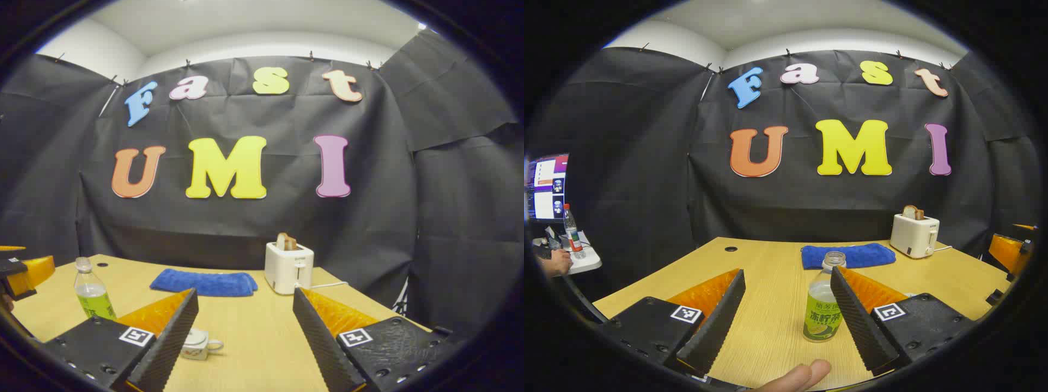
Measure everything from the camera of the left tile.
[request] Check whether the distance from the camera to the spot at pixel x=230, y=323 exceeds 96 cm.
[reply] No.
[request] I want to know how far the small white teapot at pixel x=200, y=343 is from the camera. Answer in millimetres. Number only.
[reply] 236
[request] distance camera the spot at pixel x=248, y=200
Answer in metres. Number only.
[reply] 0.847
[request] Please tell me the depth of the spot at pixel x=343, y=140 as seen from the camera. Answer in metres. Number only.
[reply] 0.820
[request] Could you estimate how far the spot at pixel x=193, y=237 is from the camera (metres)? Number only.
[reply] 0.830
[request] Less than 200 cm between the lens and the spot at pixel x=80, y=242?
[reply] Yes.
